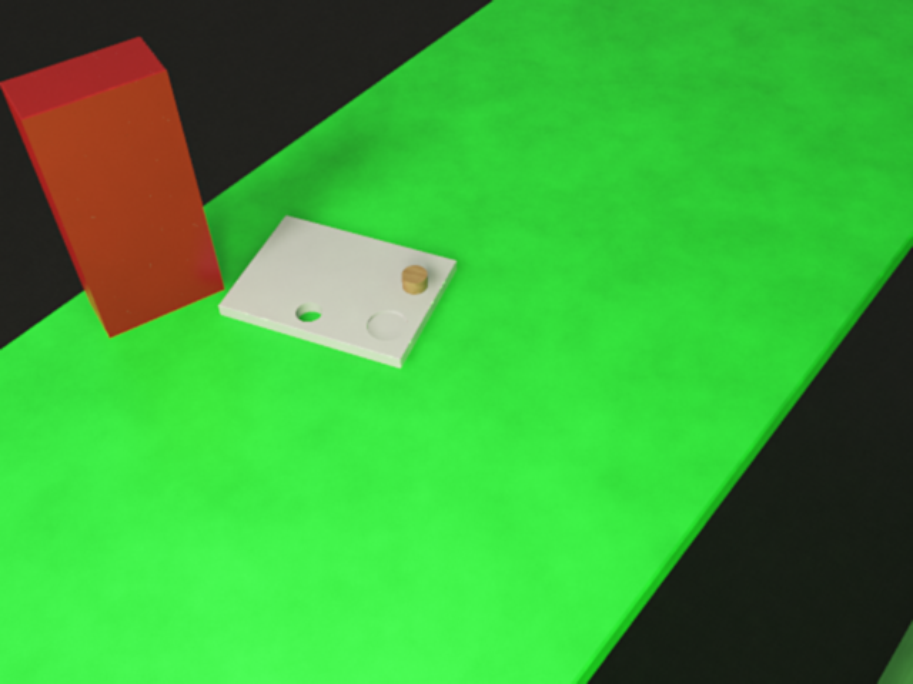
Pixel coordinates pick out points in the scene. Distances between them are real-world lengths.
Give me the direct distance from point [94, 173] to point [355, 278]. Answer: roughly 22.0 centimetres
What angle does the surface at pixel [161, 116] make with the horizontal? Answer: roughly 90°
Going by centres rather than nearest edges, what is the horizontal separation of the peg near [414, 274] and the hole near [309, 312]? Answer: roughly 8.7 centimetres
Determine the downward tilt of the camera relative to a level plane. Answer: roughly 49°
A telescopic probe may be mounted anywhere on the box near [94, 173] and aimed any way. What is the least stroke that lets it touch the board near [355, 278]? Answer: roughly 1.0 centimetres
